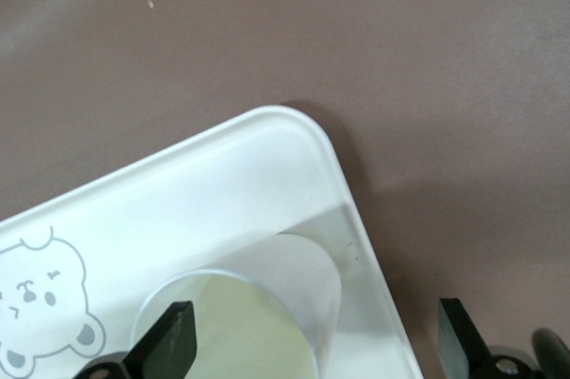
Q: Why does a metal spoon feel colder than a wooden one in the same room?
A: Metal conducts heat away from your hand faster than wood does.
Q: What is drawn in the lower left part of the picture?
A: A cartoon bear
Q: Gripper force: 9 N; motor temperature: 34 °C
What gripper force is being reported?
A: The gripper force is 9 N.
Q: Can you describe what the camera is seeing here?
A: A white tray with rounded corners and a grey cartoon bear drawing rests on a plain brown surface. A white cup with a pale yellow-green inside sits on the tray. The black gripper fingers show at the bottom of the view.
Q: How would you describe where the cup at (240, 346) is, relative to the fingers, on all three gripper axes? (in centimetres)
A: It's 3.6 cm to the left, 3.0 cm down and 2.1 cm forward.
